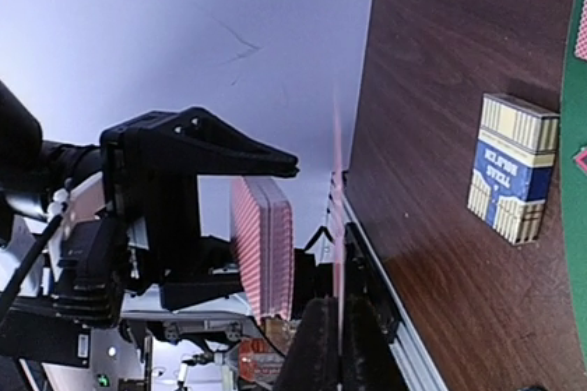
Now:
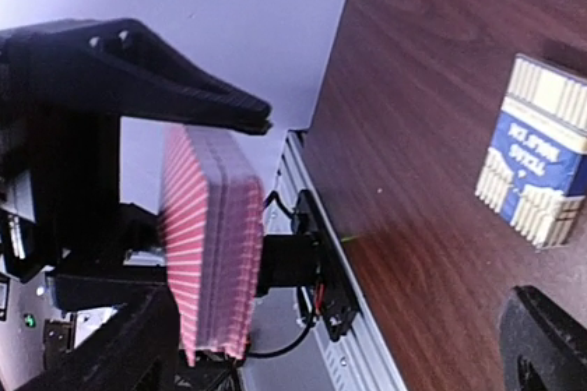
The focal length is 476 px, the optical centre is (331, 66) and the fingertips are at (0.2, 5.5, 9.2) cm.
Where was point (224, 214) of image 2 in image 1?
[270, 227]
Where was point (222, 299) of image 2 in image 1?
[275, 287]
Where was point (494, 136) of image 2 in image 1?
[475, 160]
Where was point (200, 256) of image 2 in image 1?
[259, 259]
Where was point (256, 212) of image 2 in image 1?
[289, 223]
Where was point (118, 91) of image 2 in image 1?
[195, 160]
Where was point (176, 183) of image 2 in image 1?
[240, 214]
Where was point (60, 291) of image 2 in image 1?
[168, 295]
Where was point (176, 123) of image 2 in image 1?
[237, 175]
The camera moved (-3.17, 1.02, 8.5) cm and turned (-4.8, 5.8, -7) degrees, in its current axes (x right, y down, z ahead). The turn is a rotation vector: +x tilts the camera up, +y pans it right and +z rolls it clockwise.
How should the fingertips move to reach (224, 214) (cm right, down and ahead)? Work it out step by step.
Match in image 1: (270, 227)
Lens distortion: too large to triangulate
Estimated depth ≈ 11.3 cm
Right of the camera ≈ -2.7 cm
Down from the camera ≈ 3.7 cm
Offset = (right, down, depth) − fingertips = (-2.7, 3.7, 11.3) − (0.2, 5.5, 9.2) = (-2.9, -1.8, 2.1) cm
Between the fingers? no
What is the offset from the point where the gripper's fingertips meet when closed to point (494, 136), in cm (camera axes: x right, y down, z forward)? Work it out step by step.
Match in image 1: (475, 160)
Lens distortion: small
With the camera's turn undone = (475, 160) rotated by (4.8, -5.8, 7) degrees = (413, 131)
Parallax in x = 413 − 494 = -81 px
Pixels from centre = 413 − 331 = 82 px
Depth = (focal length × move right − pixels from centre × move ahead) ÷ parallax = (476 × (-3.17) − 82 × 8.5) ÷ (-81) = (-1508.92 − 697) ÷ (-81) = -2205.92 ÷ (-81) = 27.2 cm
Right of the camera ≈ 9.8 cm
Down from the camera ≈ 4.2 cm
Offset = (right, down, depth) − fingertips = (9.8, 4.2, 27.2) − (0.2, 5.5, 9.2) = (9.6, -1.3, 18.0) cm
Between the fingers? no
